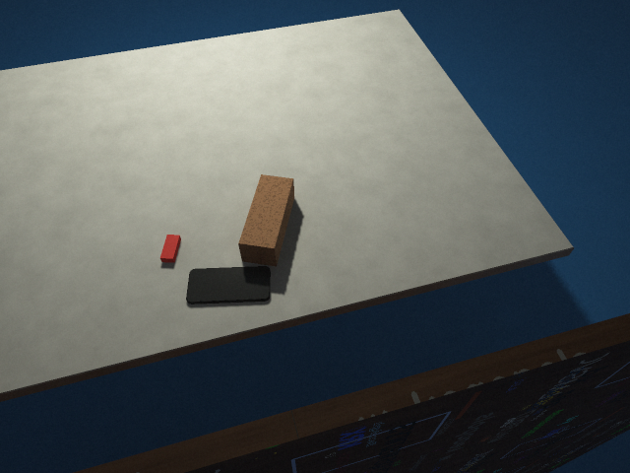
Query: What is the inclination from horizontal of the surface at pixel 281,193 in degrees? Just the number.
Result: 0
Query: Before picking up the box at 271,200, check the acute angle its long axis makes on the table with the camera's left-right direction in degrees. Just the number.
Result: 80
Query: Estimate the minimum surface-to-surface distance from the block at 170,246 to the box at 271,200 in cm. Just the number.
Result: 13.2
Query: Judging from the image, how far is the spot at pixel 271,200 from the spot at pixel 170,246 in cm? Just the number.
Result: 21.9
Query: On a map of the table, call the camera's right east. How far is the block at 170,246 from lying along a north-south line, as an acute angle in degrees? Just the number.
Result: 3
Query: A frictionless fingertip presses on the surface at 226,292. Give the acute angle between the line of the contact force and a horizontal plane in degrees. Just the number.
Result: 90
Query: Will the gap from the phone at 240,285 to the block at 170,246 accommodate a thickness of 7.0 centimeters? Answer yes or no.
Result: No
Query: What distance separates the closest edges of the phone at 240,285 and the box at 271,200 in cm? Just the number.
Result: 0.6
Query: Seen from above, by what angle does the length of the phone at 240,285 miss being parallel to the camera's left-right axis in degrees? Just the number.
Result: 3
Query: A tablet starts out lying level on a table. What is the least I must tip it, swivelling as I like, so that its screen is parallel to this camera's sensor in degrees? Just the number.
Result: 37
